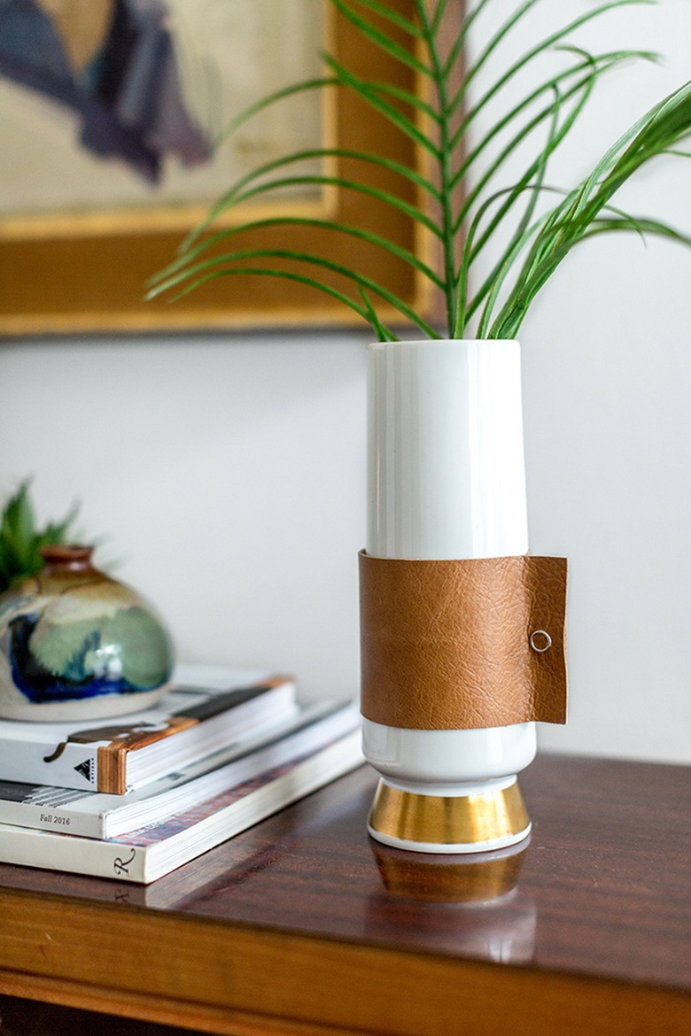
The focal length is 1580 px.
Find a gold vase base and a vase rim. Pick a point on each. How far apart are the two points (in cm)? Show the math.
Gold vase base: pixel (448, 820), depth ≈ 78.6 cm
Vase rim: pixel (442, 342), depth ≈ 76.6 cm
Difference across the image ≈ 23.6 cm
Depth difference = 78.6 − 76.6 = 2.0 cm
Straight-line distance = √(difference across the image² + depth difference²) = √(23.6² + 2.0²) = 23.7 cm
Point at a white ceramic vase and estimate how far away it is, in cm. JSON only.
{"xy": [446, 518], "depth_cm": 77.1}
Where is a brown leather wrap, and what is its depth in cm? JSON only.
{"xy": [463, 641], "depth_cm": 77.1}
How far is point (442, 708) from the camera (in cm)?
77.1
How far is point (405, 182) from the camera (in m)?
0.996
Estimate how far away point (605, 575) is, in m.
0.991
